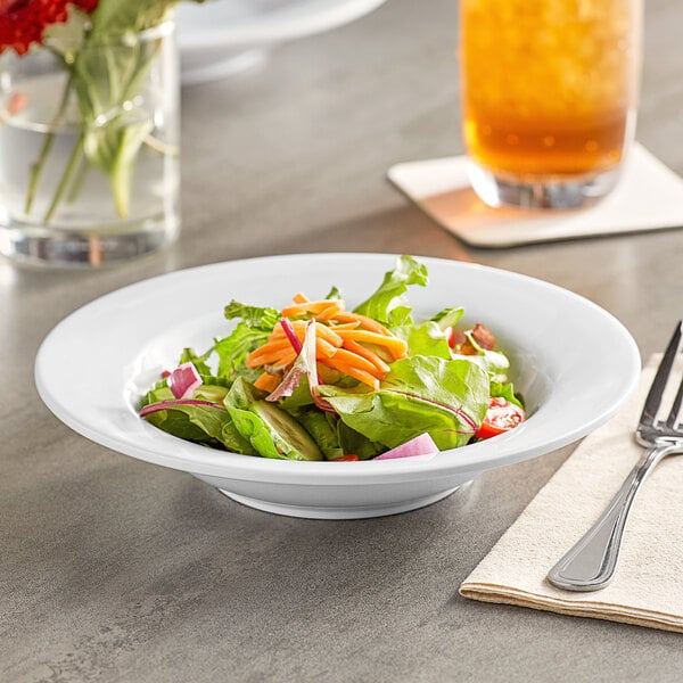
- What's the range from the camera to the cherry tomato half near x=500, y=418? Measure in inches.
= 32.8
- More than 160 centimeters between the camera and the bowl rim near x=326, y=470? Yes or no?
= No
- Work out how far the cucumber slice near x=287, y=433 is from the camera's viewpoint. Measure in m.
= 0.810
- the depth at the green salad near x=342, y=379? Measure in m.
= 0.827
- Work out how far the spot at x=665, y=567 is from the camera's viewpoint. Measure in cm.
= 78.4
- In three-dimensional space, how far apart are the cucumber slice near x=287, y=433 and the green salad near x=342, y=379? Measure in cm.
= 3.4
